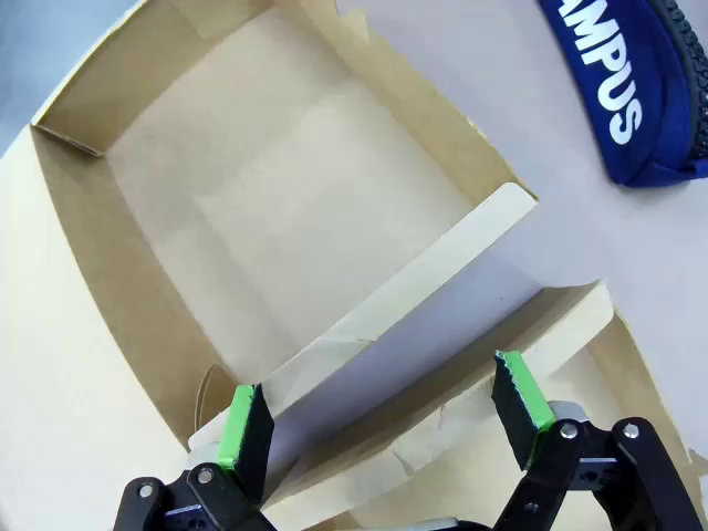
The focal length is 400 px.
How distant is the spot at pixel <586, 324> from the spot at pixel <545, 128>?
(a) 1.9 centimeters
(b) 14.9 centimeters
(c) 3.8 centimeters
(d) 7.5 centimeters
(b) 14.9 centimeters
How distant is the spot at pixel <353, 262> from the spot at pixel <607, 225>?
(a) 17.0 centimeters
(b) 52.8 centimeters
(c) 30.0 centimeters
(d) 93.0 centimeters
(a) 17.0 centimeters
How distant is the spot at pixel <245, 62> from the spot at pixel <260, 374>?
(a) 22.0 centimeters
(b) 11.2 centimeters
(a) 22.0 centimeters
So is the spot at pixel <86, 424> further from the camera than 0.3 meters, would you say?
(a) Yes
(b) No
(b) No
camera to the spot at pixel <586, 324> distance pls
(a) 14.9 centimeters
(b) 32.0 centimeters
(a) 14.9 centimeters
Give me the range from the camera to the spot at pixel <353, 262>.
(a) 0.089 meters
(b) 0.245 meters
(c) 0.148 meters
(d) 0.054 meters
(b) 0.245 meters
